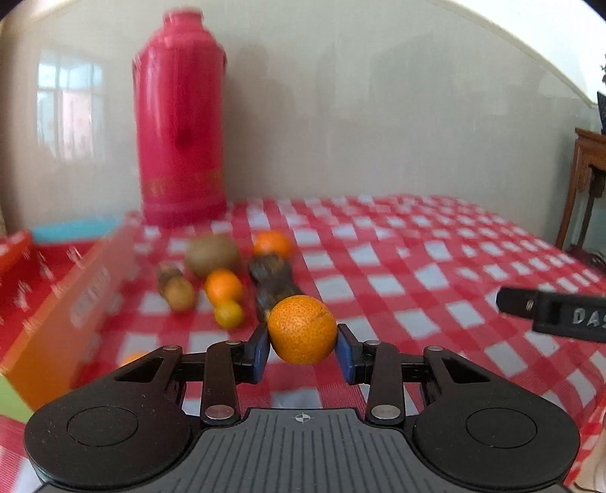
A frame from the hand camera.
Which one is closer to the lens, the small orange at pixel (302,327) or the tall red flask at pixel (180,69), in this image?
the small orange

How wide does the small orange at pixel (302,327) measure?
3.2 centimeters

